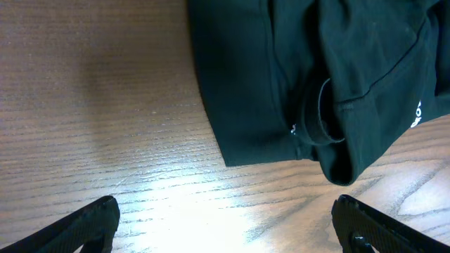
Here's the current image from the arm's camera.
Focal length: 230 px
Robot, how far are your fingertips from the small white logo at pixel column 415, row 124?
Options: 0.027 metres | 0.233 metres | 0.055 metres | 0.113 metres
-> 0.233 metres
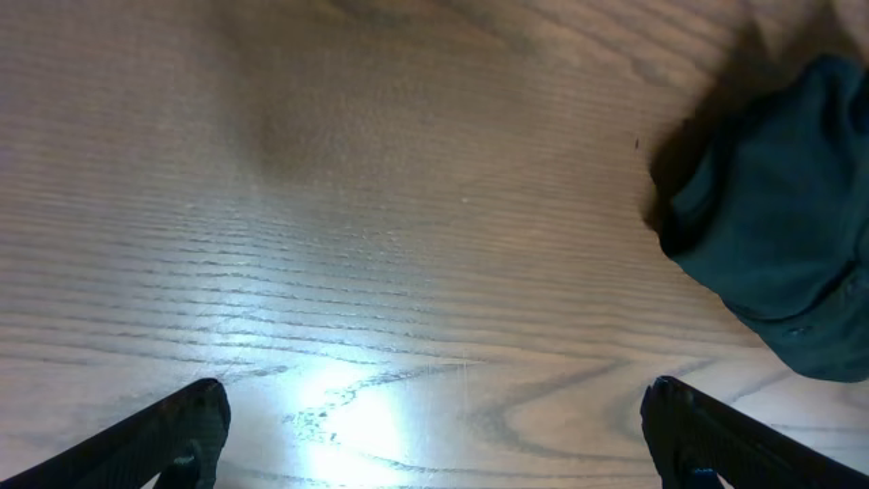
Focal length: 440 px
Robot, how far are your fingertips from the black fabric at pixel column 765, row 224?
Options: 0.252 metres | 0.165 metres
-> 0.252 metres
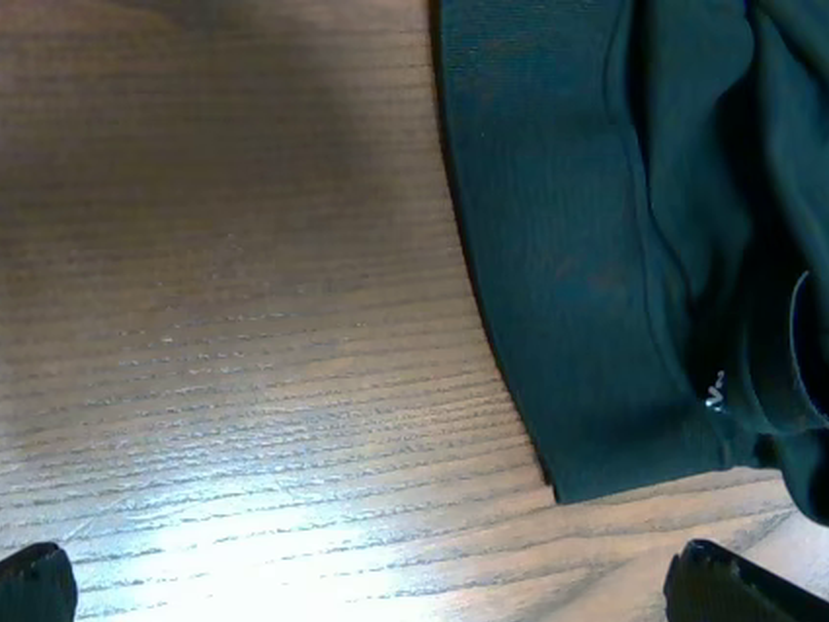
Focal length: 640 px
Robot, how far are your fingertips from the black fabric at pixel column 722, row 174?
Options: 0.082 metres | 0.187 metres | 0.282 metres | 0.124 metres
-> 0.187 metres
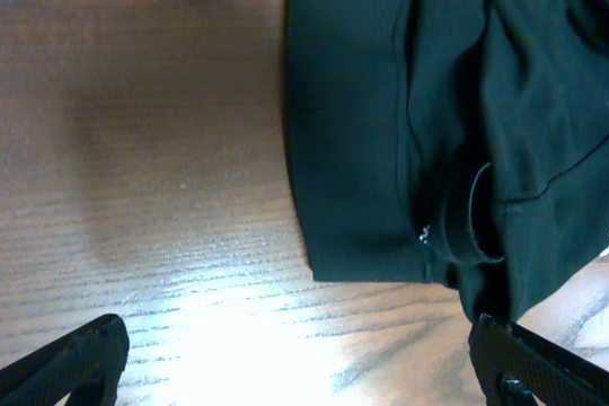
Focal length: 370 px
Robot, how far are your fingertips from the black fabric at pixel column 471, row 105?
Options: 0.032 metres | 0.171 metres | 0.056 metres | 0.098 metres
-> 0.171 metres
